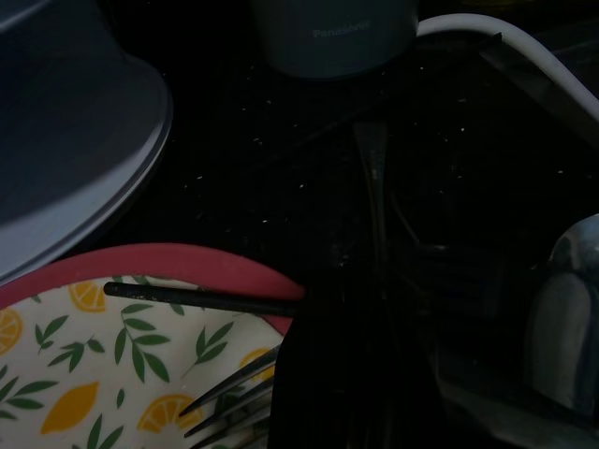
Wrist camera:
How big is the depth gap between the black chopstick seen at x=201, y=298 and pixel x=470, y=375 in cm? No need to be exact. Format: JSON Answer: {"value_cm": 5}
How far away does pixel x=142, y=92 sit from the point where this was shot in cm? No need to be exact. Format: JSON Answer: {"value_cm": 23}
Nearer to camera: pixel x=335, y=242, or pixel x=340, y=36? Format: JSON Answer: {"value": "pixel x=335, y=242"}
Using depth, how far is pixel x=564, y=311 from the black chopstick seen at x=201, y=298 in cm? No need to be exact. Format: JSON Answer: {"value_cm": 11}
pixel x=564, y=311 vs pixel x=112, y=60, which is further away
Format: JSON Answer: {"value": "pixel x=112, y=60"}
Estimate the camera's range to pixel x=150, y=108. (in cm) No need to be exact. Format: JSON Answer: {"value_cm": 22}
Estimate, in the real 3D scene, the distance from pixel x=470, y=375 to pixel x=142, y=92. (in cm) No need to be exact. Format: JSON Answer: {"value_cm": 22}
